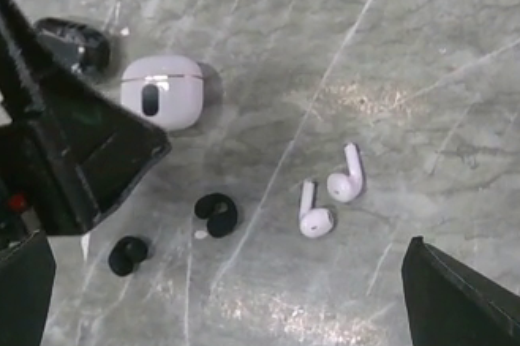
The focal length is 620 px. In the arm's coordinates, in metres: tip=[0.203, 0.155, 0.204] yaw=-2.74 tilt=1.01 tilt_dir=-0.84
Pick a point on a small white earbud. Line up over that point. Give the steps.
Small white earbud: pixel (346, 188)
Going straight down, the gripper lands at: (411, 229)
Error right in the image ≈ -0.030 m
Error up in the image ≈ 0.021 m
Image right, in the arm's axes = (cos(yaw), sin(yaw)) = (cos(-2.74), sin(-2.74)) = (-0.920, -0.391)
Image up, in the arm's axes = (-sin(yaw), cos(yaw)) = (0.391, -0.920)
Move = error right × image right + error up × image up = -0.030 × (-0.920, -0.391) + 0.021 × (0.391, -0.920) = (0.036, -0.008) m
Target = tip + move = (0.203, 0.155) + (0.036, -0.008) = (0.239, 0.147) m
Distance to move = √(0.036² + (-0.008)²) = 0.037 m
Lined up already (within 0.02 m)? 0.037 ≥ 0.02, so no
